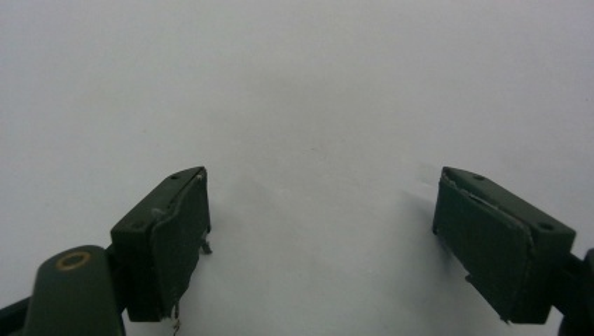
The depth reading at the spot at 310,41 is 5.9 in.
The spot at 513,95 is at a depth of 5.3 in.
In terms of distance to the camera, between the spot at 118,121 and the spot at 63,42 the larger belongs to the spot at 63,42.
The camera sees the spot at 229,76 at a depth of 5.5 in.
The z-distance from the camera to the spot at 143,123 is 5.0 in.
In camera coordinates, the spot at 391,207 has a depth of 4.3 in.
